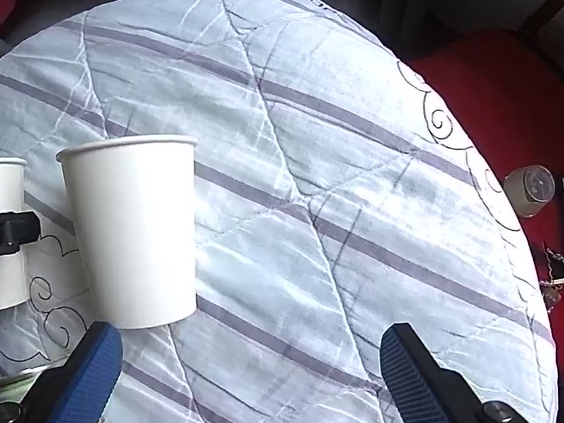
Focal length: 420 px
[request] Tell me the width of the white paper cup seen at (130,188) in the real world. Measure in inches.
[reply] 2.2 in.
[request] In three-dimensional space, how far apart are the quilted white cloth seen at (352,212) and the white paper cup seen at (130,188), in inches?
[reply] 4.5 in.
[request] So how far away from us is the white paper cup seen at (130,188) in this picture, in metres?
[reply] 0.177 m.
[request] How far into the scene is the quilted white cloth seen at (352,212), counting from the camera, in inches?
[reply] 8.5 in.
